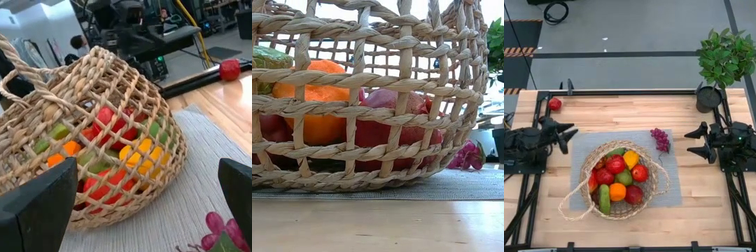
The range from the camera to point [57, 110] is 24.1 cm.
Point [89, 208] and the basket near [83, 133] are 9.1 cm apart.
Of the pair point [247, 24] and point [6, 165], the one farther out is point [247, 24].
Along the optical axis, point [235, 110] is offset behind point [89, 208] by 24.1 cm.
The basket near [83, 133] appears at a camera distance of 25.9 cm.
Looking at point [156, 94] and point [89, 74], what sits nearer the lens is point [89, 74].
